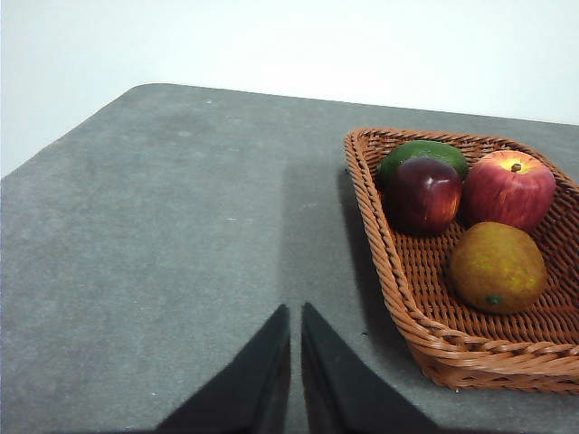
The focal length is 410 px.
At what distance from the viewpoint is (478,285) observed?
10.56 inches

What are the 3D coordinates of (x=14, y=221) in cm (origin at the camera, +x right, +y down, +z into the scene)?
(-23.3, 0.4, 34.1)

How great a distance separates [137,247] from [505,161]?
31.3 cm

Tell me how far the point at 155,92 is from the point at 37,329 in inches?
19.86

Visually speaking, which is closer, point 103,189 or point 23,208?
point 23,208

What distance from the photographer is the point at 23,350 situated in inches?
9.35

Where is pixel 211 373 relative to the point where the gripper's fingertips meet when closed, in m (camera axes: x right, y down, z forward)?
(-0.050, 0.060, 0.113)

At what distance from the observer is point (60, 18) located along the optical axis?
0.641 meters

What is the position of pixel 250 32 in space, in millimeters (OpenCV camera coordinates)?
(-74, -298, 661)

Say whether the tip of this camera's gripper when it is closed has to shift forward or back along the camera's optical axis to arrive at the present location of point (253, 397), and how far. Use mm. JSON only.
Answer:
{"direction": "back", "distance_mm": 48}

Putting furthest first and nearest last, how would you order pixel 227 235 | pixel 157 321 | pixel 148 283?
pixel 227 235, pixel 148 283, pixel 157 321

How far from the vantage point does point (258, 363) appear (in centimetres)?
8.8

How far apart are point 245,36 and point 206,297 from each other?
0.513 m

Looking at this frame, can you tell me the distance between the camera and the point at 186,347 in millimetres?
250

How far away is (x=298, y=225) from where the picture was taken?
1.236 ft

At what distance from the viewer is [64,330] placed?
0.253 metres

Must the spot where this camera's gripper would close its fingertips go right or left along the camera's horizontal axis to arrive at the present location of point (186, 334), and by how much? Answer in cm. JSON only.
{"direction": "left", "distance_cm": 7.0}

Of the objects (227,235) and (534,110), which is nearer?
(227,235)

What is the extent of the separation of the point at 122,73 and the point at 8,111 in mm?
218

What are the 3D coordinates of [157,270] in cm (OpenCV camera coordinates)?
(-10.3, 4.0, 30.7)

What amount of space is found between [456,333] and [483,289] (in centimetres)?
8.0

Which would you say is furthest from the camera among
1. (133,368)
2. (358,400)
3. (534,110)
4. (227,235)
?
(534,110)

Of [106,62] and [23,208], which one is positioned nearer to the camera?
[23,208]

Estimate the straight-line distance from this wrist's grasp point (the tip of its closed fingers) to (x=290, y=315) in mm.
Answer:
163

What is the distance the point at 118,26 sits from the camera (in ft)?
2.138

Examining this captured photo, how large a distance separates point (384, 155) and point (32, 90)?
2.032 ft

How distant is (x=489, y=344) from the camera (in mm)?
195
